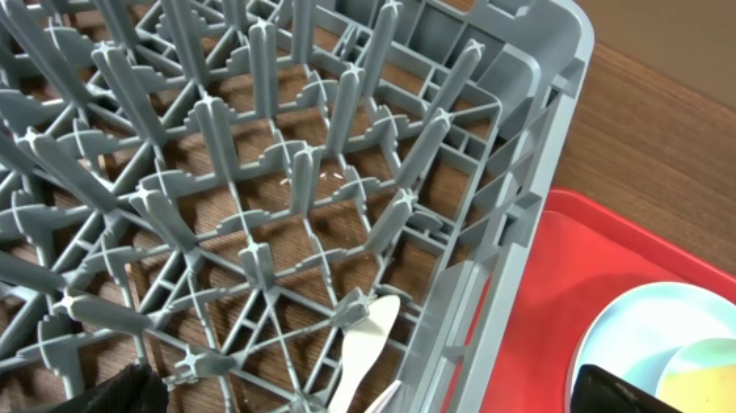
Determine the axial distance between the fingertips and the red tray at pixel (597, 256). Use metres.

about 0.214 metres

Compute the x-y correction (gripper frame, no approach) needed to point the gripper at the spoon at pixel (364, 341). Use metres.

0.003 metres left / 0.083 metres down

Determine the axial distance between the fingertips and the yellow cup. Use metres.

about 0.094 metres

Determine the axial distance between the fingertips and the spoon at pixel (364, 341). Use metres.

about 0.115 metres

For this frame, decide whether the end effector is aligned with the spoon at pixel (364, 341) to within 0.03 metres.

nope

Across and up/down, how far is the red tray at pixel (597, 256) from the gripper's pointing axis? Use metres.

0.174 metres right / 0.084 metres down

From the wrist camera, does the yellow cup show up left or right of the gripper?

right

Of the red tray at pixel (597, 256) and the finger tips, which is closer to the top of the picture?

the red tray at pixel (597, 256)

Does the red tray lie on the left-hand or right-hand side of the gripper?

right

